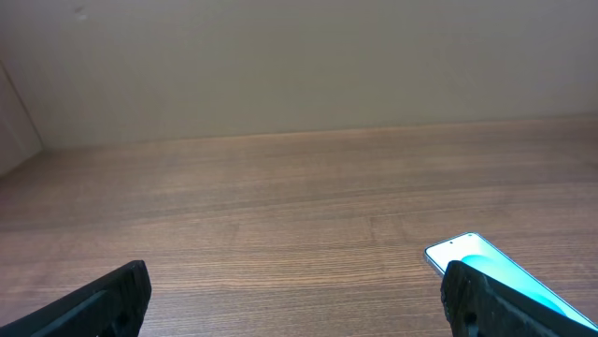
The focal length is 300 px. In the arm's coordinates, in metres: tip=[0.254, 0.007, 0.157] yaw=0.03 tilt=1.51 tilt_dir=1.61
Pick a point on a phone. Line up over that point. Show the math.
Phone: pixel (468, 248)
Spot straight below the gripper: below the image
Gap right in the image ≈ 0.166 m
Gap up in the image ≈ 0.164 m
Image right, in the arm's axes = (cos(yaw), sin(yaw)) = (cos(0.03), sin(0.03)) = (1.000, 0.030)
Image up, in the arm's axes = (-sin(yaw), cos(yaw)) = (-0.030, 1.000)
Move = gap right · image right + gap up · image up = 0.166 · (1.000, 0.030) + 0.164 · (-0.030, 1.000) = (0.161, 0.169) m
New position = tip + move = (0.254, 0.007) + (0.161, 0.169) = (0.415, 0.176) m
Distance to move = √(0.161² + 0.169²) = 0.233 m
Lined up already (within 0.02 m)? 0.233 ≥ 0.02, so no
